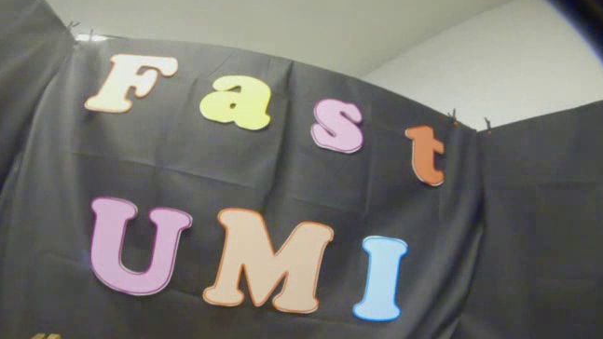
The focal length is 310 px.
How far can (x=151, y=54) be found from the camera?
111.3cm

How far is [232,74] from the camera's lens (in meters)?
1.159

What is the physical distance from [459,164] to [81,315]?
5.085 feet

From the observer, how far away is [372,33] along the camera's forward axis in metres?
2.351

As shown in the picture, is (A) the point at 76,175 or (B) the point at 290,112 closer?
(A) the point at 76,175

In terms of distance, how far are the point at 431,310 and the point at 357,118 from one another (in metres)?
0.846

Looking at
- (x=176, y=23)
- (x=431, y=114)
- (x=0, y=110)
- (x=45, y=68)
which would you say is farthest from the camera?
(x=176, y=23)

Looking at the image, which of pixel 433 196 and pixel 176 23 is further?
pixel 176 23

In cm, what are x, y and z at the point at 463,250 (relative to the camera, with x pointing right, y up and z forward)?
(64.8, -29.3, 102.6)

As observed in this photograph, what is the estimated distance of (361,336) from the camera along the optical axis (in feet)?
2.704

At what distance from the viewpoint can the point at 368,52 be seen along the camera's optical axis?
2.608m

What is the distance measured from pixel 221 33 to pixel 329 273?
7.751 feet

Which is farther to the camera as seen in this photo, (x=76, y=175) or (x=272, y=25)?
(x=272, y=25)

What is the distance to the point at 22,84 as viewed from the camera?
2.461 feet

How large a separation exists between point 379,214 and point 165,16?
2.305m

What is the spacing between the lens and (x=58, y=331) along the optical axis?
0.581 m

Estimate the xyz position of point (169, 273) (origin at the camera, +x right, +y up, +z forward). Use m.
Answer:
(-0.379, -0.341, 0.775)

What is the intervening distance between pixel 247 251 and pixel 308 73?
0.884 meters

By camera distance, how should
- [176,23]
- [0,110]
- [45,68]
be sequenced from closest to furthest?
[0,110]
[45,68]
[176,23]

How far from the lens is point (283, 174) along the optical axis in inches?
40.03

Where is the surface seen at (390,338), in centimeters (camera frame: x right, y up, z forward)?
(33.9, -59.4, 83.6)

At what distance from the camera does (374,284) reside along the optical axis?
91.5 centimetres

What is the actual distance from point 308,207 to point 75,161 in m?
0.798
